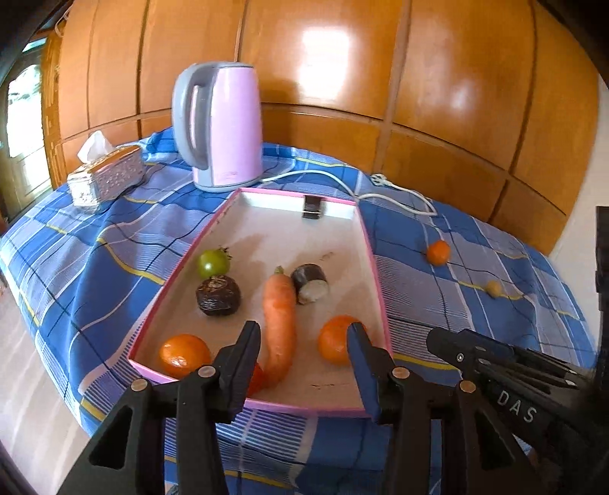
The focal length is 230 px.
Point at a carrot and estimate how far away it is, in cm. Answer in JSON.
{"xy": [280, 293], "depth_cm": 18.9}
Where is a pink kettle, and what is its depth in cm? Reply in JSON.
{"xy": [216, 121], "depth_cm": 30.8}
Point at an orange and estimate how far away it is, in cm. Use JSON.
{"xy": [185, 353], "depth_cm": 13.4}
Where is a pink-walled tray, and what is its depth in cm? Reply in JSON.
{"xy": [263, 229], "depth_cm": 30.7}
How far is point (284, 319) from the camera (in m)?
0.175
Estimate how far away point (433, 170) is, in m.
0.487
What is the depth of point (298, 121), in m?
0.488
